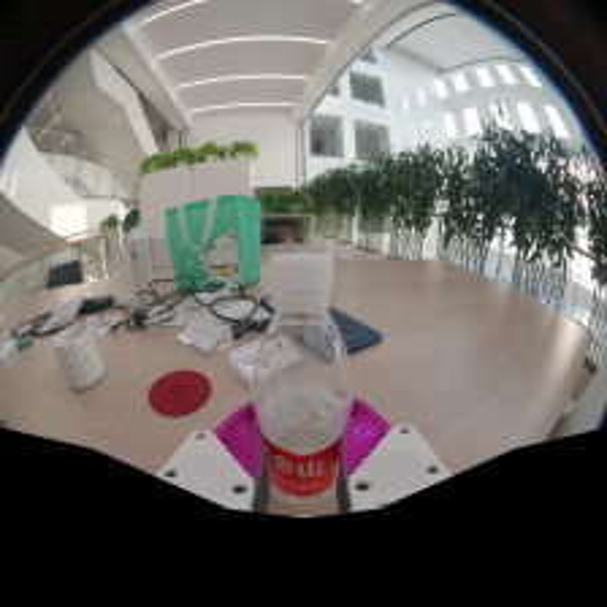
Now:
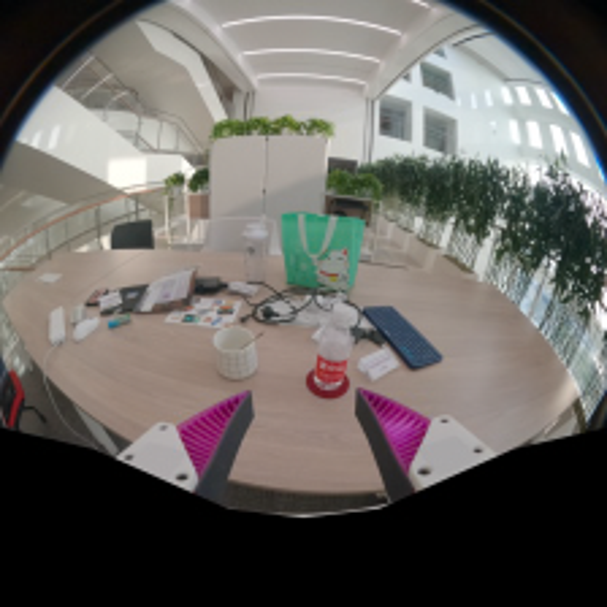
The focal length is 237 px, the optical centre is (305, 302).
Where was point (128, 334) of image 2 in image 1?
[28, 353]
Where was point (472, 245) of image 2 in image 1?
[415, 238]
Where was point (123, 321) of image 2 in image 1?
[26, 342]
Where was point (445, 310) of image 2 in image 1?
[384, 287]
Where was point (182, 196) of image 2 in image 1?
[116, 239]
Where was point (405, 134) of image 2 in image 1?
[337, 151]
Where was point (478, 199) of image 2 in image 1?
[413, 189]
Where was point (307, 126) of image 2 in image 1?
[231, 150]
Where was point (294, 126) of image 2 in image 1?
[218, 152]
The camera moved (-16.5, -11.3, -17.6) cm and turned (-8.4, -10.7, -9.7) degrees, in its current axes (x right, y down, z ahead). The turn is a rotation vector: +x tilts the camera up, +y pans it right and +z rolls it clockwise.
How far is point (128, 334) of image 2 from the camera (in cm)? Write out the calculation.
In image 1: (28, 353)
Lens distortion: too large to triangulate
Depth by eye: about 50.1 cm
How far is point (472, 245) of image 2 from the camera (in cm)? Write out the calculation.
In image 1: (415, 238)
Lens distortion: too large to triangulate
Depth by eye: about 223.1 cm
